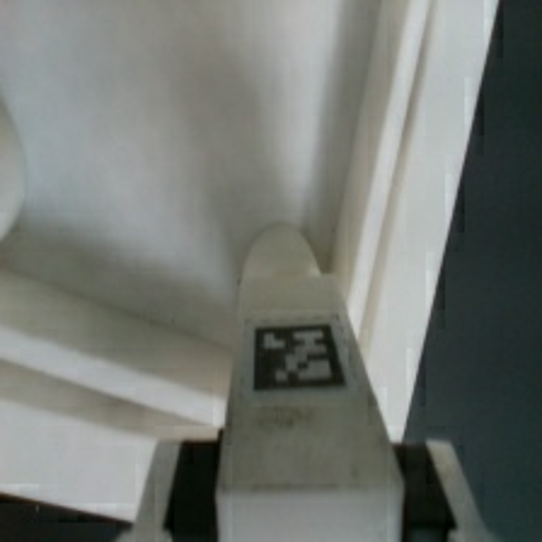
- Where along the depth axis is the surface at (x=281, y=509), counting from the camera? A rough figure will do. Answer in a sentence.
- The distance from the camera to the surface at (x=281, y=509) is 0.06 m.
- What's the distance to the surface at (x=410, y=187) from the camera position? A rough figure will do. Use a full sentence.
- The camera's distance to the surface at (x=410, y=187) comes out to 0.13 m.
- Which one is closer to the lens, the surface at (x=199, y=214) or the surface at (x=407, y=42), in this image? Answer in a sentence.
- Of the surface at (x=199, y=214) and the surface at (x=407, y=42), the camera is closer to the surface at (x=407, y=42).
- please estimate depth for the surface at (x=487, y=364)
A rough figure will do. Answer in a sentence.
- The surface at (x=487, y=364) lies at roughly 0.18 m from the camera.
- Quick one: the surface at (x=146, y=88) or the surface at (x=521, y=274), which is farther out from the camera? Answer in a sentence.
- As for the surface at (x=521, y=274) and the surface at (x=146, y=88), the farther away is the surface at (x=521, y=274).
